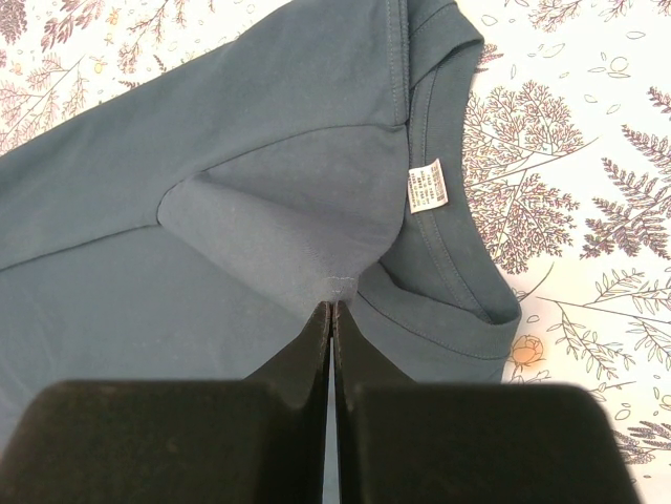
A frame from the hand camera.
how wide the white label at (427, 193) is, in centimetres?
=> 2.1cm
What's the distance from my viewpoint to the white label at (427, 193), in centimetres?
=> 24.3cm
